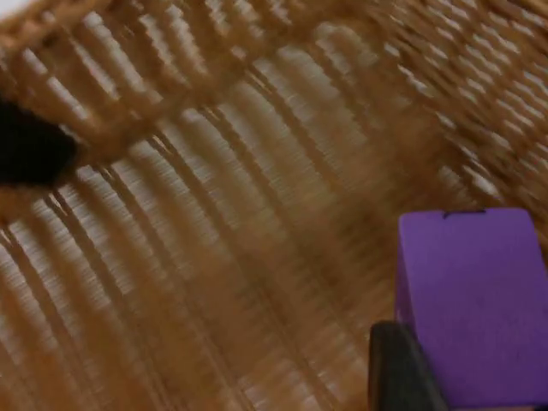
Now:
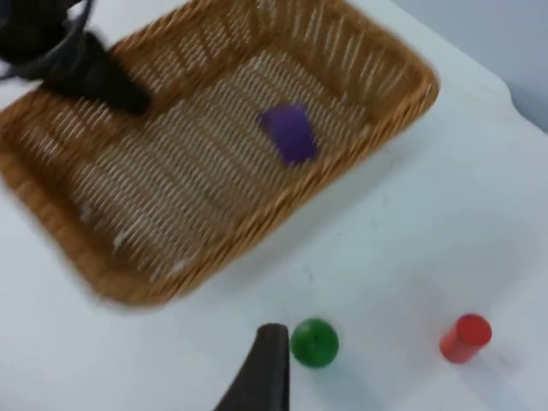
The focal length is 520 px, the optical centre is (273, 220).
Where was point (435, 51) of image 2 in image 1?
out of view
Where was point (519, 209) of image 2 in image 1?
out of view
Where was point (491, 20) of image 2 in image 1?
out of view
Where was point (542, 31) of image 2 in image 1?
out of view
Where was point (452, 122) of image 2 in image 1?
out of view
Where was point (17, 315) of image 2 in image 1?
out of view
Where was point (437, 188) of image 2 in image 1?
out of view
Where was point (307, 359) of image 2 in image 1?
out of view
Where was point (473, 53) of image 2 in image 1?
out of view
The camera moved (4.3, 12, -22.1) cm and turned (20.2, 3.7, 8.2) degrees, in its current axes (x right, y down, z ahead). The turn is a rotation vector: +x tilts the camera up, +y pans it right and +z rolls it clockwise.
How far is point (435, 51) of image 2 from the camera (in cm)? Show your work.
Same point in image 1: out of view, so can't triangulate
Depth ≈ 70.2 cm
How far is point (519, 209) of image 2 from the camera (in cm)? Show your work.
Same point in image 1: out of view, so can't triangulate
Depth ≈ 57.5 cm
